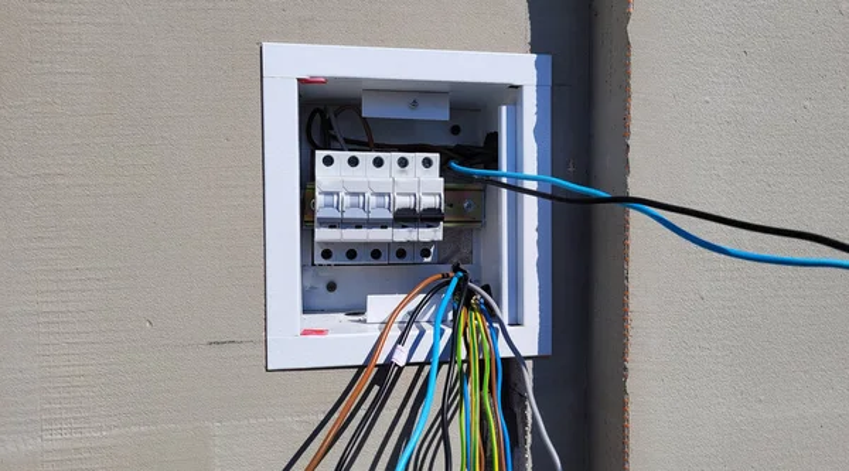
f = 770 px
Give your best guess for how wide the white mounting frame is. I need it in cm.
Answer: approximately 22.2 cm
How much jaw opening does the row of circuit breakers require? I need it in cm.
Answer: approximately 9.0 cm
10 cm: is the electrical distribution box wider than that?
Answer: yes
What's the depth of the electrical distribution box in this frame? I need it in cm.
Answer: approximately 53.2 cm
